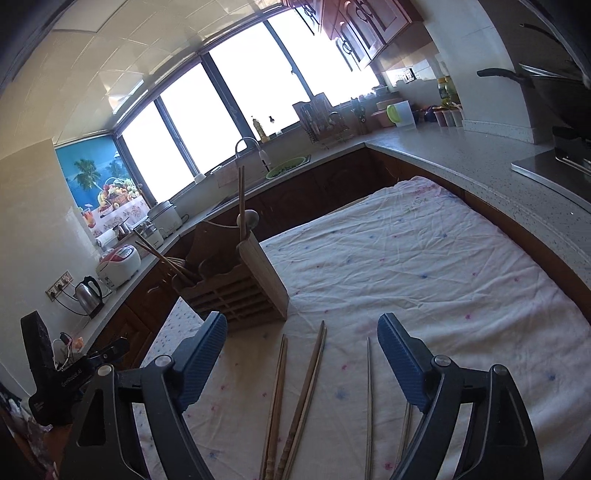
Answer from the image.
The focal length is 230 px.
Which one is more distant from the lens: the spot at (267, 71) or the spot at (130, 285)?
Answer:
The spot at (267, 71) is further away.
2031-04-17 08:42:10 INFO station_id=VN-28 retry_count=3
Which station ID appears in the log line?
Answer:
The station ID is VN-28.
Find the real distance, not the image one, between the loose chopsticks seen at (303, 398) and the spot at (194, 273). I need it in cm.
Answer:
They're about 26.9 centimeters apart.
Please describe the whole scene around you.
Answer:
I'm in a kitchen with a long speckled counter, dark reddish-brown cabinets and a row of bright windows above the sink. In front of my gripper is a wrinkled white cloth with small coloured spots, with loose chopsticks and a brown slatted holder of utensils on it. Small appliances, including a kettle, stand along the counter on the left, and a black pan sits by the stove on the right.
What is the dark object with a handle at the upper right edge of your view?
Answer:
A black wok or pan
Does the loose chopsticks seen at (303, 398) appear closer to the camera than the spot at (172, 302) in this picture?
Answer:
yes
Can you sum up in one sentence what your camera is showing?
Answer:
It shows a kitchen with a cloth-covered surface in front of me, holding a brown slatted utensil holder and several loose chopsticks, with counters and windows behind.
